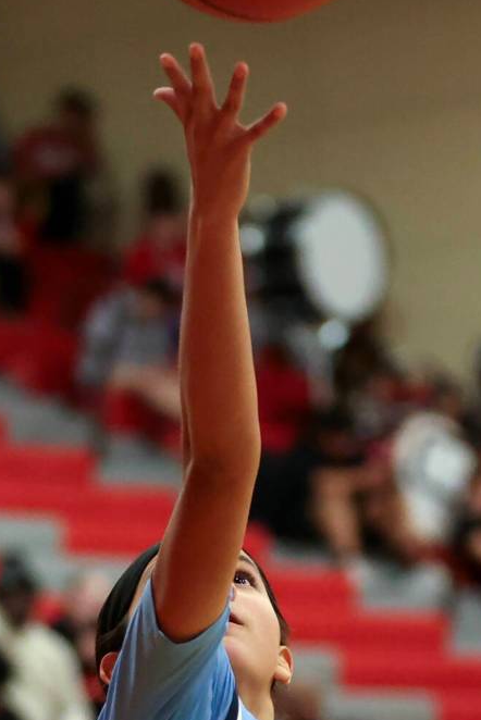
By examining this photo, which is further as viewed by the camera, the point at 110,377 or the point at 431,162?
the point at 431,162

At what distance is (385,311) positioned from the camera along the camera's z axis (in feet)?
69.8

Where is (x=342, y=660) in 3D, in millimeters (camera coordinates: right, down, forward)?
(449, 1327, 14535)

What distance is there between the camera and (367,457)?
16.4 metres

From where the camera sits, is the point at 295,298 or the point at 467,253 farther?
the point at 467,253

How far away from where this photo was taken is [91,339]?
17.2m

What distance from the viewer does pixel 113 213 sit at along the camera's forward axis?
22689mm

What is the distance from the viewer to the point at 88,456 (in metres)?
16.6

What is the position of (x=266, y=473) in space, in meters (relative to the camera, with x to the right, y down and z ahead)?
(0.12, 0.55, 15.91)

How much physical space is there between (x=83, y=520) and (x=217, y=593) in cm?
1208

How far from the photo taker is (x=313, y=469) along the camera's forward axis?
15862 mm

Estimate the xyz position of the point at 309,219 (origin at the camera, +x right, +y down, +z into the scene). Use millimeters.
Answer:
(386, -788, 18438)

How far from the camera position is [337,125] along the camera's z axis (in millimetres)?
22454

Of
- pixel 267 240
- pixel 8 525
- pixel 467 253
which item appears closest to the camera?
pixel 8 525

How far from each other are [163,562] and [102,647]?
1.88 ft

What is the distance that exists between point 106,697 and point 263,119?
705mm

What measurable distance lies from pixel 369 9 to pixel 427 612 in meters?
7.35

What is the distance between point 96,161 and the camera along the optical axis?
22277 millimetres

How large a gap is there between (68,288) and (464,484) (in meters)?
4.38

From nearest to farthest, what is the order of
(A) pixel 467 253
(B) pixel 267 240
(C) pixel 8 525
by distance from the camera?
(C) pixel 8 525 < (B) pixel 267 240 < (A) pixel 467 253

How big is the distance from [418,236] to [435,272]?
28cm

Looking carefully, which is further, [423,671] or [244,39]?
[244,39]

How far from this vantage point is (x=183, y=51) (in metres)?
22.1
